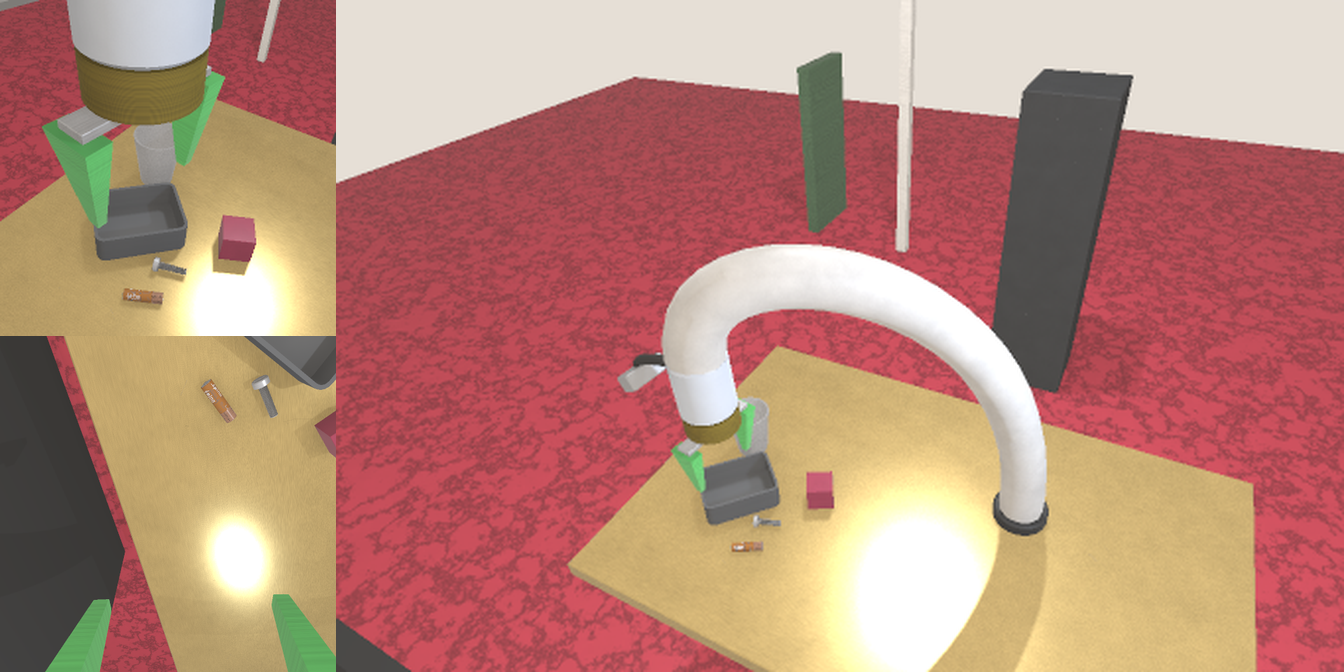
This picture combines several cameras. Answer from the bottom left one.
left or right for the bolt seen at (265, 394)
Right.
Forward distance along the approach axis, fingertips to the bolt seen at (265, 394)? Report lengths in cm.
24.2 cm.
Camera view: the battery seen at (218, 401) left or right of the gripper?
Right.
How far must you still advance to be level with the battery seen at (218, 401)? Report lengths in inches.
9.5 in.
